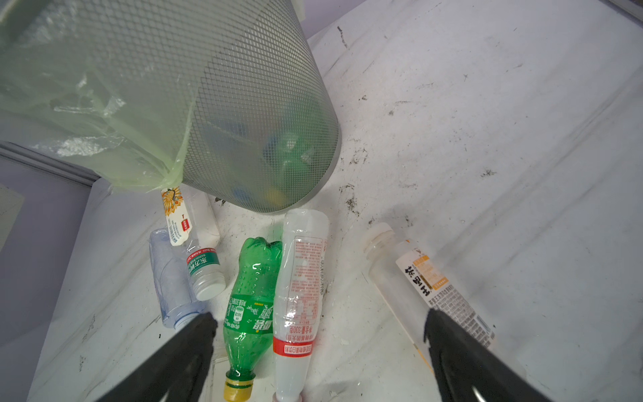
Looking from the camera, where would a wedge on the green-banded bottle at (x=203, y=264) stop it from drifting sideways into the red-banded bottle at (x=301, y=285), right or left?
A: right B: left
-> A: right
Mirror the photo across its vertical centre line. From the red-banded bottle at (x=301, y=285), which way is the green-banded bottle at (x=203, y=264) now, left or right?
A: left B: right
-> B: right
